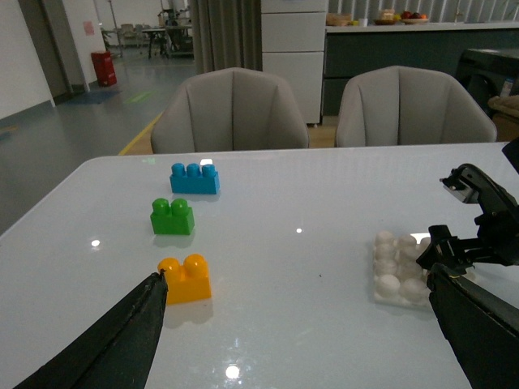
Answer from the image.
[INFO] the yellow block position wrt fingertips: 101 mm left, 219 mm down and 224 mm forward
